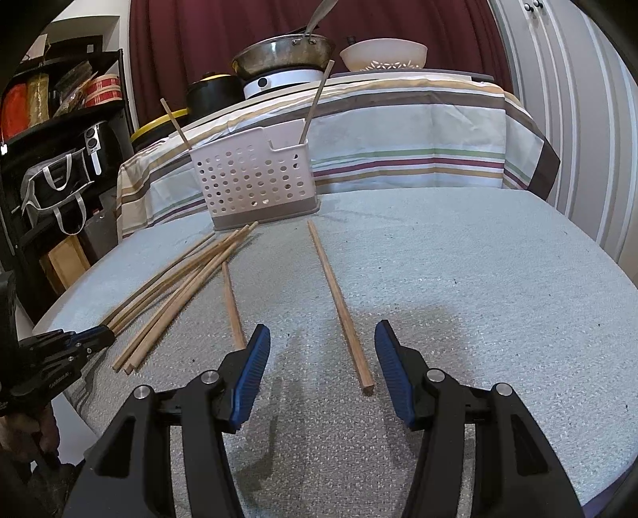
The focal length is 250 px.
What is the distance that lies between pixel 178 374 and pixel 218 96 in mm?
831

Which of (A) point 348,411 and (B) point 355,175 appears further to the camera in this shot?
(B) point 355,175

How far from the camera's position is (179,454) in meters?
0.091

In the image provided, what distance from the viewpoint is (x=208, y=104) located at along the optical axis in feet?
2.002

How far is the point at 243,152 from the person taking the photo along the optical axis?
1.017 ft

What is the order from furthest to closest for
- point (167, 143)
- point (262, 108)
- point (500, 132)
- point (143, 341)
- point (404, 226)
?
point (167, 143), point (262, 108), point (500, 132), point (404, 226), point (143, 341)

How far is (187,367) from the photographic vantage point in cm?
15.0

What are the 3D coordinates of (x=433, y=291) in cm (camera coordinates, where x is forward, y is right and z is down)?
(17.3, 8.6, 1.7)

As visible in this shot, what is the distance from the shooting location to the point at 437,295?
0.552 ft

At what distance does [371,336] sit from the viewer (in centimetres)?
15.1

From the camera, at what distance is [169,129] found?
665 mm

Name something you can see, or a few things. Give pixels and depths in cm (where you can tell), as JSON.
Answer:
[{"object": "holder", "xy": [255, 183], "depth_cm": 33.9}, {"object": "white bowl", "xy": [383, 54]}, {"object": "black shelf", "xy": [60, 132]}, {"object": "pan", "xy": [283, 54]}, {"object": "lone chopstick", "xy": [339, 303], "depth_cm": 17.9}, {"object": "black pot", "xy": [211, 94], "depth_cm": 59.1}]

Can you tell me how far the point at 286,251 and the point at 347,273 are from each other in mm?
86

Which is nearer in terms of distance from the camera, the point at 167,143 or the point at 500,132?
the point at 500,132

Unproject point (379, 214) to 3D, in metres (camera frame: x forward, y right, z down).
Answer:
(0.311, 0.076, -0.071)

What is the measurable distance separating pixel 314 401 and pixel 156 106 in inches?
58.54

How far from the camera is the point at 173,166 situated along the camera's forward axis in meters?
0.567

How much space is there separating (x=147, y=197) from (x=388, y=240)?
31.33 inches
